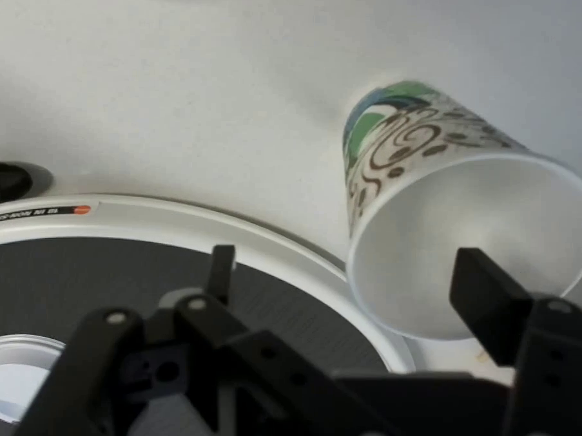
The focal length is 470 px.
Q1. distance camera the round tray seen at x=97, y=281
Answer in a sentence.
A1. Along the camera's viewing axis, the round tray seen at x=97, y=281 is 288 mm out.

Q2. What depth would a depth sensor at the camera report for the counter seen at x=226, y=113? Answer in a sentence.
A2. The distance from the camera to the counter seen at x=226, y=113 is 255 mm.

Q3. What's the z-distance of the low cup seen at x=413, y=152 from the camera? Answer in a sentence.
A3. Looking through the camera, the low cup seen at x=413, y=152 is about 174 mm away.

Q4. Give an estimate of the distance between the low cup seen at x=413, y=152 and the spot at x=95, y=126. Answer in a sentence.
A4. The direct distance between the low cup seen at x=413, y=152 and the spot at x=95, y=126 works out to 173 mm.

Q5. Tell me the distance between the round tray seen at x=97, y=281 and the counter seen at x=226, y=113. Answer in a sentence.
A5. The actual distance between the round tray seen at x=97, y=281 and the counter seen at x=226, y=113 is close to 133 mm.

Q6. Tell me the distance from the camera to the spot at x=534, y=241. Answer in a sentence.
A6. The z-distance from the camera to the spot at x=534, y=241 is 202 mm.

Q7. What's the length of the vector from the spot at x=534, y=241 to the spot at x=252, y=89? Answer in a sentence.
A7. The vector from the spot at x=534, y=241 to the spot at x=252, y=89 has a length of 150 mm.

